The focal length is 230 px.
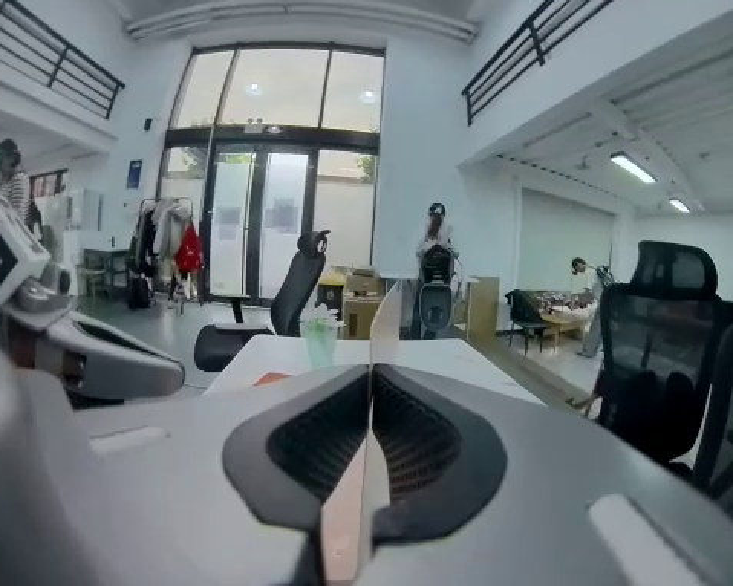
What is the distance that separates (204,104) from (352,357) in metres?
4.39

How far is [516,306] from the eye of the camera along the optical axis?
2.94 meters

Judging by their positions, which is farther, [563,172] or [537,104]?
[563,172]

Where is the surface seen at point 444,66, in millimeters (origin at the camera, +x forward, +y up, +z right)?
(2456, 3508, 1241)

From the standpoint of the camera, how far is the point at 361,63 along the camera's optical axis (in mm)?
2609

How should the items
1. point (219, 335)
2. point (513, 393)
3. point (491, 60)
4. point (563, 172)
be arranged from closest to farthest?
point (513, 393) < point (219, 335) < point (491, 60) < point (563, 172)

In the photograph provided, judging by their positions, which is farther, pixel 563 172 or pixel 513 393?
pixel 563 172

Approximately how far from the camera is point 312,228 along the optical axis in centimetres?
314.9

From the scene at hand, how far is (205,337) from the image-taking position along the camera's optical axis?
115.3cm

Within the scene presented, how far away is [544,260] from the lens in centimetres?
327.8

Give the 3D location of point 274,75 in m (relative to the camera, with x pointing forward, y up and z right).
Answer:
(2.518, 3.341, -1.506)

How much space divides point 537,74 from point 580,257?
11.540 feet

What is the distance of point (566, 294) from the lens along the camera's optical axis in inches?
133.55

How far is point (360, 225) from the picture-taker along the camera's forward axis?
126.14 inches

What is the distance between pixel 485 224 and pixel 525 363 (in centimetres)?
197.6

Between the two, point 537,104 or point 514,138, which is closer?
point 537,104

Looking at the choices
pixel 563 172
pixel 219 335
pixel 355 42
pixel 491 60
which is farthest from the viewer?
pixel 563 172

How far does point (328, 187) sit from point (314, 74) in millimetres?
1945

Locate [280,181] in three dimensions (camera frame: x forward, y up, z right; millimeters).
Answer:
(2956, 1574, -1256)

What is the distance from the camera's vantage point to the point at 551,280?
3.37 m

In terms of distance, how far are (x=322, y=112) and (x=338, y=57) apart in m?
1.15

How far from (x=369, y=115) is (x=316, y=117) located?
0.82 metres

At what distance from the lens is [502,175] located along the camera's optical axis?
9.559 ft
